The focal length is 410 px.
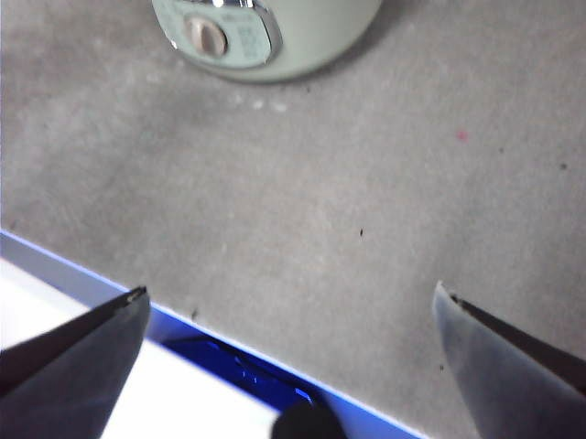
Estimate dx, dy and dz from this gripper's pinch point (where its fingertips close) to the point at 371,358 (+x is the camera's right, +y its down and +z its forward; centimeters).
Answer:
(5.6, 8.4, 19.2)

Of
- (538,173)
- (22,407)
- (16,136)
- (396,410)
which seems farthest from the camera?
(16,136)

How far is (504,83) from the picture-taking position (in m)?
0.401

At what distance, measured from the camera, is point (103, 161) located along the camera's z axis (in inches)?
16.85

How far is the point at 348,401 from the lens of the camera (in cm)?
32.3

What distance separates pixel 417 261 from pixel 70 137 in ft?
1.246

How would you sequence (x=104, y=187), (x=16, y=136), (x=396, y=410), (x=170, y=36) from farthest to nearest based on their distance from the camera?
(x=16, y=136), (x=104, y=187), (x=170, y=36), (x=396, y=410)

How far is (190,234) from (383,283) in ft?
0.593

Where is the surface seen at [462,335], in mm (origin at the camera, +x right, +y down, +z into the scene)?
(45, 32, 114)

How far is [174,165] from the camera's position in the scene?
416mm

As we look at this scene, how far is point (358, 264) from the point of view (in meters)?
0.355

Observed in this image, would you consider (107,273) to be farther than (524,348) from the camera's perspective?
Yes

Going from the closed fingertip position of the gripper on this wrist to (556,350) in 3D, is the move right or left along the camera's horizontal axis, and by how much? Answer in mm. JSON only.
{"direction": "right", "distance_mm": 58}

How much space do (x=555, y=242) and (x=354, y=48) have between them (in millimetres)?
271

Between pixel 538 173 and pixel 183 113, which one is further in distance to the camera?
pixel 183 113

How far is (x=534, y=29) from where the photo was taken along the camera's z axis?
0.420 m

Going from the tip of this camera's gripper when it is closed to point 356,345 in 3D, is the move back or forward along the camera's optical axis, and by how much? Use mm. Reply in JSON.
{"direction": "forward", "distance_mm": 197}

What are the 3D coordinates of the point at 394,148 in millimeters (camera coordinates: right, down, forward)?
(89, -66, 392)

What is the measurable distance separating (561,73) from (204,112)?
35.5 cm

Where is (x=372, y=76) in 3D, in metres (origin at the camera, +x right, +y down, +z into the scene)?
(0.074, -0.146, 0.425)

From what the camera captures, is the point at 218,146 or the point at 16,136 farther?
the point at 16,136

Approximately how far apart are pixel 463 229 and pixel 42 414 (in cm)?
33.4

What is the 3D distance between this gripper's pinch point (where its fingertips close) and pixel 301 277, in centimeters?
22.5

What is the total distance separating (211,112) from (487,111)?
27.4cm

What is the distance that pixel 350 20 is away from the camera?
0.384 metres

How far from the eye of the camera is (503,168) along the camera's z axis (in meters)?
0.369

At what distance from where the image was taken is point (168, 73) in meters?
0.461
